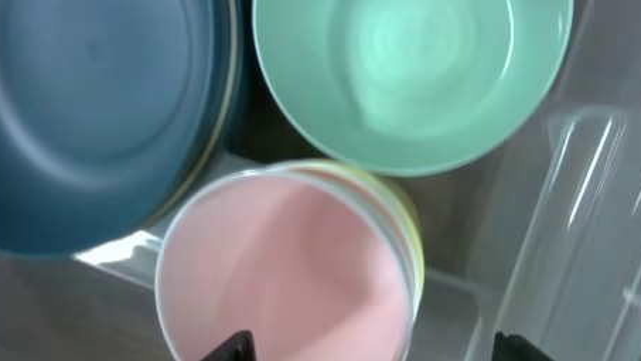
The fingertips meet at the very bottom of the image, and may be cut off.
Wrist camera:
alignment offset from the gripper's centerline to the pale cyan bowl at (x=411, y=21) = Right: 1.1 cm and up: 5.1 cm.
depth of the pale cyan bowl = 21.8 cm.
